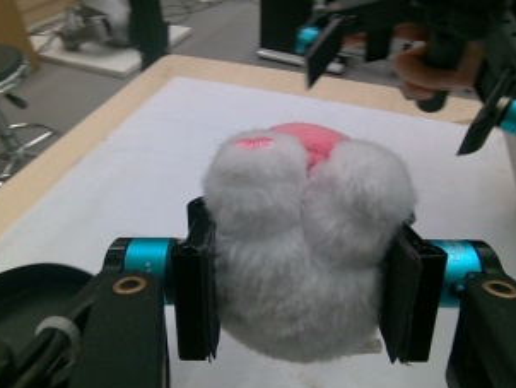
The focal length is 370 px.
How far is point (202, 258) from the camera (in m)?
0.076
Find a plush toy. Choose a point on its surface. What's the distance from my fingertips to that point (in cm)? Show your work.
Where the fingertips would meet: pixel (290, 225), depth ≈ 11.2 cm
Plush toy: pixel (304, 248), depth ≈ 8.3 cm
Forward = object depth − fingertip depth = 8.3 − 11.2 = -2.9 cm
Right of the fingertips ≈ 0.0 cm
Down from the fingertips ≈ 0.3 cm
Straight-line distance = √(forward² + right² + down²) = √((-2.9)² + 0.0² + 0.3²) = 2.9 cm
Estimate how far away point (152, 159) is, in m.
0.459
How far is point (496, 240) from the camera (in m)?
0.367
